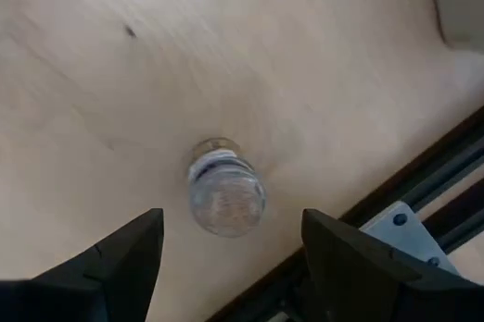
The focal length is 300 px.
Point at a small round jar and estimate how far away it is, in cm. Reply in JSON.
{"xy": [225, 189], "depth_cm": 14.5}
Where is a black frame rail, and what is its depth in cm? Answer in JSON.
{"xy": [426, 176], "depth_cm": 19.8}
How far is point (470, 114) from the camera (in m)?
0.200
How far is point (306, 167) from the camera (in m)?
0.204
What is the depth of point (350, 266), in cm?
7.5
